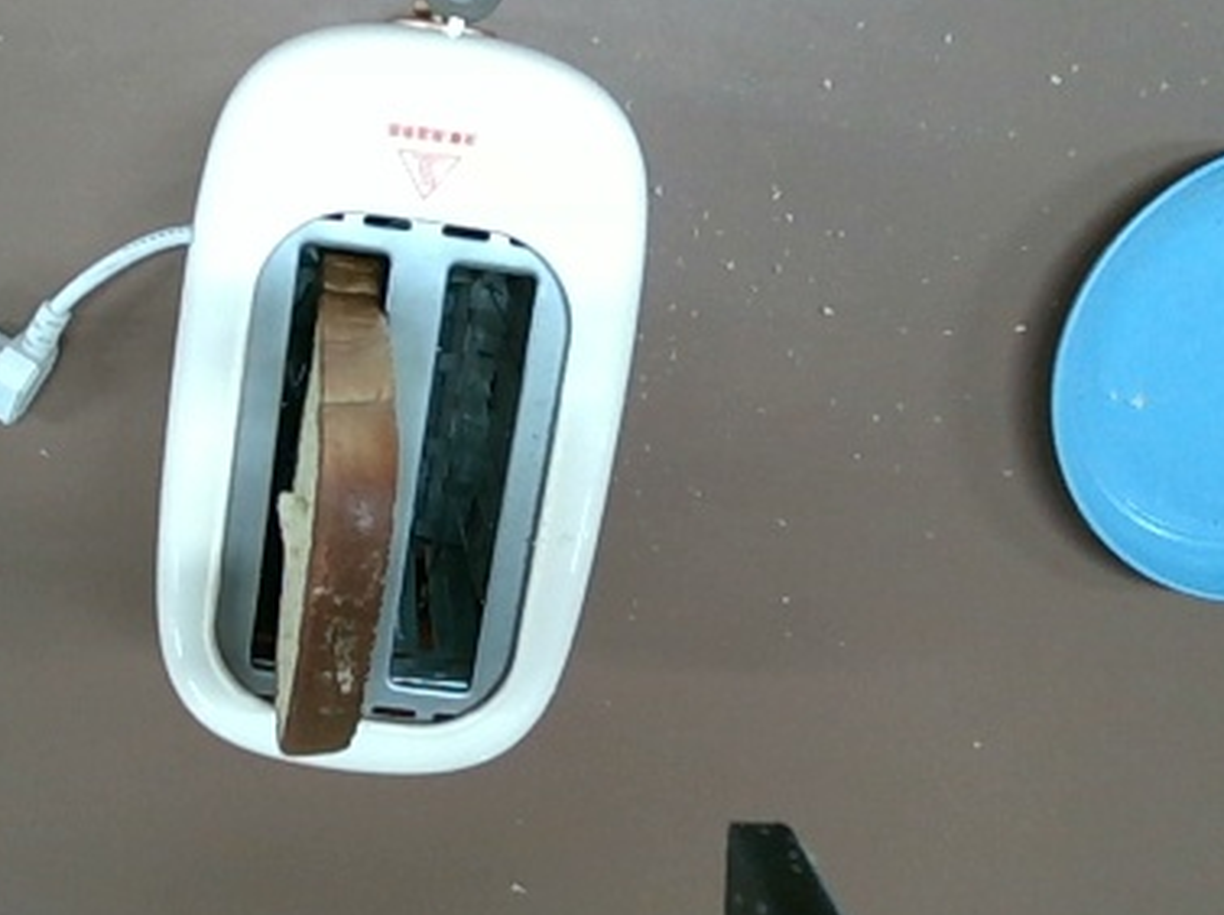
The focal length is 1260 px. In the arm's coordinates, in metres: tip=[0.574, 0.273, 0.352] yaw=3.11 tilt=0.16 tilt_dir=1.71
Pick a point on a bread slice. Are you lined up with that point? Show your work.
Bread slice: pixel (345, 481)
Where the gripper would land: (377, 510)
Gap right in the picture ≈ -0.006 m
Gap up in the picture ≈ 0.007 m
Picture right, in the arm's axes = (cos(yaw), sin(yaw)) = (cos(3.11), sin(3.11)) = (-1.000, 0.032)
Picture up, in the arm's axes = (-sin(yaw), cos(yaw)) = (-0.032, -1.000)
Move = gap right × picture right + gap up × picture up = -0.006 × (-1.000, 0.032) + 0.007 × (-0.032, -1.000) = (0.006, -0.007) m
New position = tip + move = (0.574, 0.273) + (0.006, -0.007) = (0.580, 0.266) m
Distance to move = √(0.006² + (-0.007)²) = 0.009 m
Lined up (within 0.02 m)? 0.009 < 0.02, so yes
